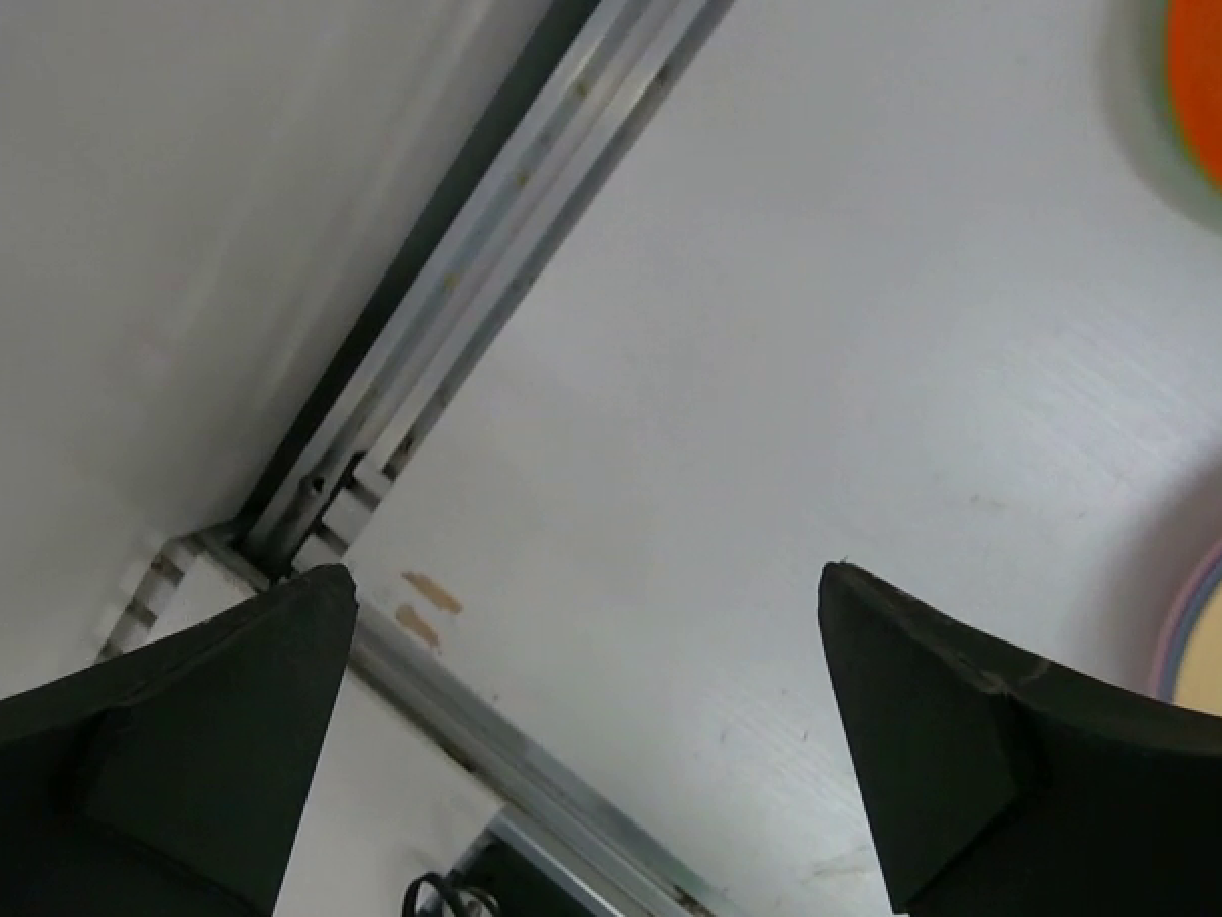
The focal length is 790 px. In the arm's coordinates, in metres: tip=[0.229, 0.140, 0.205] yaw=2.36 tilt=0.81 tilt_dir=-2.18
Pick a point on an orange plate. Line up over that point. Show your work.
Orange plate: pixel (1204, 129)
Going straight down, the gripper lands at: (678, 488)
Error right in the picture: about 0.185 m
Error up in the picture: about 0.127 m
Picture right, in the arm's axes = (cos(yaw), sin(yaw)) = (cos(2.36), sin(2.36)) = (-0.710, 0.704)
Picture up, in the arm's axes = (-sin(yaw), cos(yaw)) = (-0.704, -0.710)
Move = error right * picture right + error up * picture up = 0.185 * (-0.710, 0.704) + 0.127 * (-0.704, -0.710) = (-0.221, 0.040) m
Target = tip + move = (0.229, 0.140) + (-0.221, 0.040) = (0.008, 0.180) m
Length of the move = sqrt((-0.221)^2 + 0.040^2) = 0.225 m
Lined up to begin with (within 0.02 m)? 0.225 >= 0.02, so no
